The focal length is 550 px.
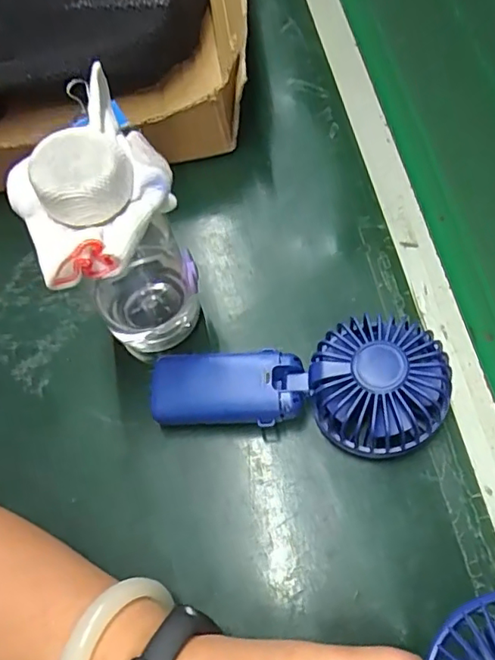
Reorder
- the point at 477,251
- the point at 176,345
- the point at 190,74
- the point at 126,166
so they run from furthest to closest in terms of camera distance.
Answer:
the point at 190,74 → the point at 477,251 → the point at 176,345 → the point at 126,166

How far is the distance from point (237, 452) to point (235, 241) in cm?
16.3

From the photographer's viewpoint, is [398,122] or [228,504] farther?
[398,122]

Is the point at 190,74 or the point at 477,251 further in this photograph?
the point at 190,74

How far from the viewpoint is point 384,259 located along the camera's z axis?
1.307 ft

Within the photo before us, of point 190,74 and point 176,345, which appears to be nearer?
point 176,345

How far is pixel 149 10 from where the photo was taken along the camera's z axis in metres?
0.470

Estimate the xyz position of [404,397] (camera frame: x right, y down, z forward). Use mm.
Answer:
(93, 40, 311)

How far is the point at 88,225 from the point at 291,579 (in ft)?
0.729

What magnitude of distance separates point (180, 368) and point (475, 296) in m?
0.222

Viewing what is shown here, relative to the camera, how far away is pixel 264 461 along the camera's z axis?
344 millimetres

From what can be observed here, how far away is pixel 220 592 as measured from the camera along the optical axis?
0.312 metres

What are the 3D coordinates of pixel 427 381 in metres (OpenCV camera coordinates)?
(0.106, 0.030, 0.309)

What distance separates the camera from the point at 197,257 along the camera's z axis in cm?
41.2

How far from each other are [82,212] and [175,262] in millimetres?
110

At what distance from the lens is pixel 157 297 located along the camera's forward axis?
1.257 ft

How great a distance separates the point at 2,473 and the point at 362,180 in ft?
1.070

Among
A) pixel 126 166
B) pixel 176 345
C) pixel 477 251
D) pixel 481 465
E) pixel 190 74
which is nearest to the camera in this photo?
pixel 126 166

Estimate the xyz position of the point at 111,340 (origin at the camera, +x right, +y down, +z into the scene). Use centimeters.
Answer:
(-9.2, 0.9, 39.5)

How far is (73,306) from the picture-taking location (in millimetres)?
412

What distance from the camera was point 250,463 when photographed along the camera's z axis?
0.344 m

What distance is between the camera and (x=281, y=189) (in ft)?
1.455

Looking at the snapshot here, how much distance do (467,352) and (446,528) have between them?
0.124 meters
